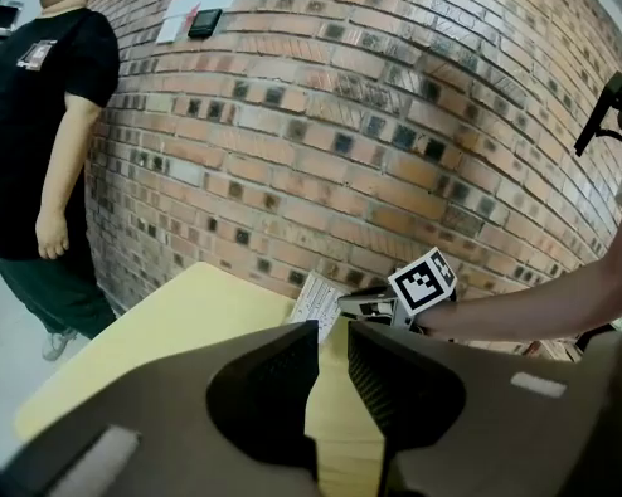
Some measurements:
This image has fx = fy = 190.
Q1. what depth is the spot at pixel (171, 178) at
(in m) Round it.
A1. around 0.49 m

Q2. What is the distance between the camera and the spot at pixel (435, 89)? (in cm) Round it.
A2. around 27 cm

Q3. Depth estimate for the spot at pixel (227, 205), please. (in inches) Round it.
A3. around 19 in

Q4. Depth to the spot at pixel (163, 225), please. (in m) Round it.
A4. around 0.56 m

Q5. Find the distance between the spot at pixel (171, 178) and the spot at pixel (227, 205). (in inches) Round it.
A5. around 8 in

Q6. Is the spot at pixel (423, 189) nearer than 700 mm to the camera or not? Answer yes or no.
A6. yes

